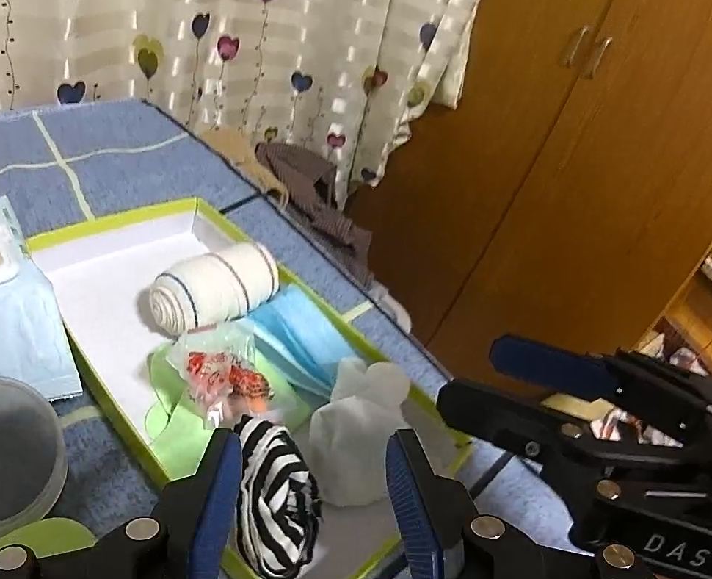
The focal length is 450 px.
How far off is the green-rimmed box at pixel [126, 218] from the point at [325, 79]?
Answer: 71.1 centimeters
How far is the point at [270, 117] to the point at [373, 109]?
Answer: 22.7 centimeters
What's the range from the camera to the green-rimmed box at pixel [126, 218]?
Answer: 30.4 centimeters
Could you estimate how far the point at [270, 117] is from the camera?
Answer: 90.8 centimeters
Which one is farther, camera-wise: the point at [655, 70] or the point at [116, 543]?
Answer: the point at [655, 70]
